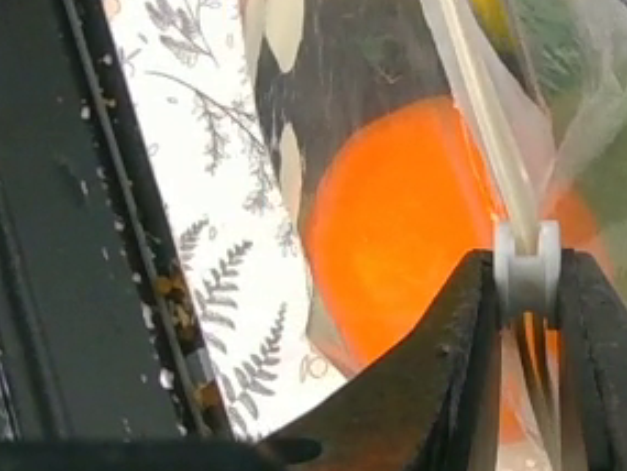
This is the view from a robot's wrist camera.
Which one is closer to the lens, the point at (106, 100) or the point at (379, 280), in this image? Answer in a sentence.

It's the point at (379, 280).

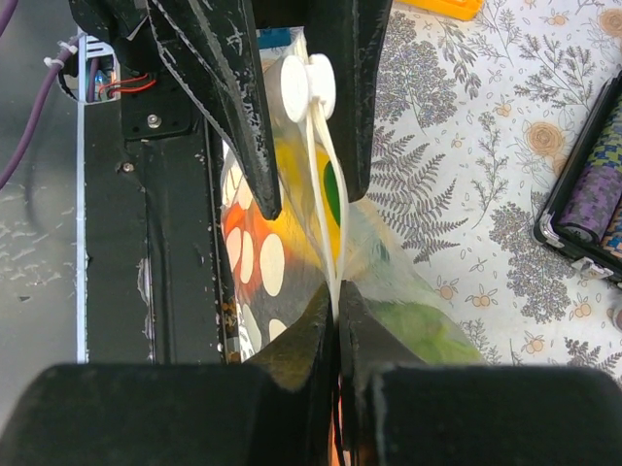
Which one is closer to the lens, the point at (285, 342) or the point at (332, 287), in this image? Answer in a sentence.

It's the point at (285, 342).

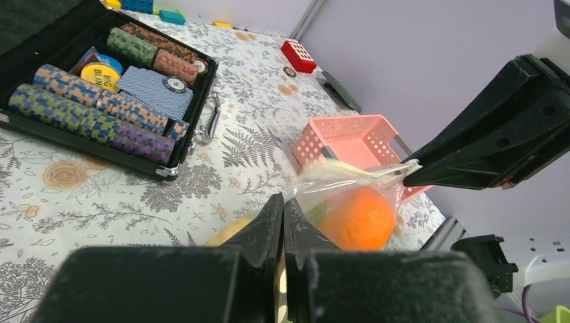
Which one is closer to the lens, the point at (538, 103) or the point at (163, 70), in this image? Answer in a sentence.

It's the point at (538, 103).

